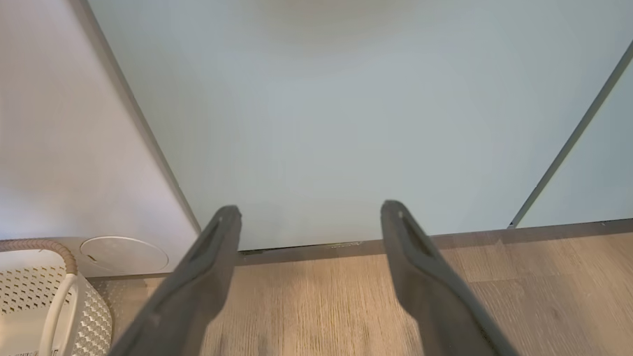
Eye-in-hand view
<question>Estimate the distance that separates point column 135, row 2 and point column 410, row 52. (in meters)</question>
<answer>The distance is about 0.195 m.</answer>
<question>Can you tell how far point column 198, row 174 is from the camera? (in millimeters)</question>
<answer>Its depth is about 345 mm.</answer>
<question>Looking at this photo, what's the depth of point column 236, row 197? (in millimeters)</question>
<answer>About 378 mm from the camera.</answer>
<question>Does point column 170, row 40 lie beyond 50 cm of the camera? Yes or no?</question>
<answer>no</answer>
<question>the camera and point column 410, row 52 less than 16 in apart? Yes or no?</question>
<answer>yes</answer>
